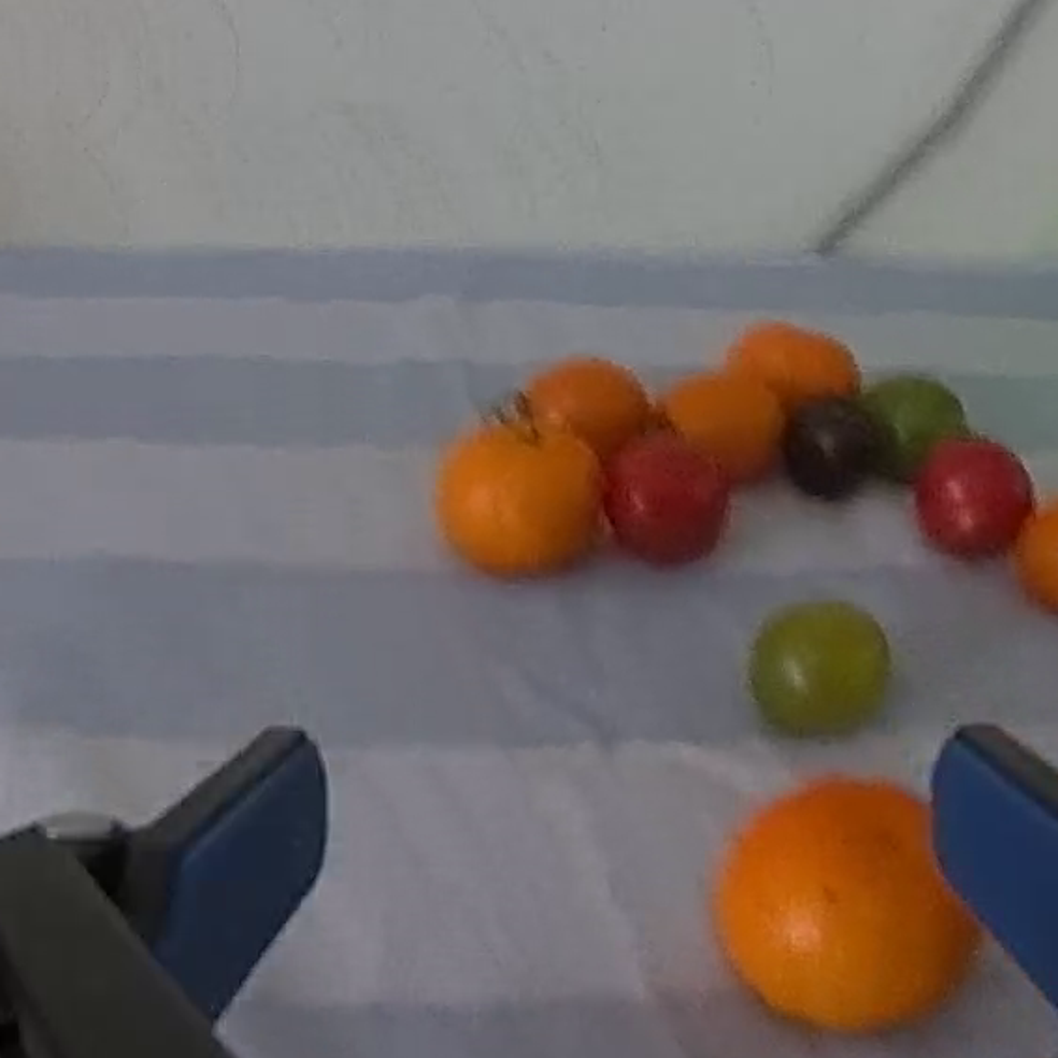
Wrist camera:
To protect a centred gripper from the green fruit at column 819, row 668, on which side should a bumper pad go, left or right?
right

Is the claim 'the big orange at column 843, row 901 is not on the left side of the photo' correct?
yes

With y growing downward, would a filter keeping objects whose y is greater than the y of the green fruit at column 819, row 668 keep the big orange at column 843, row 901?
yes

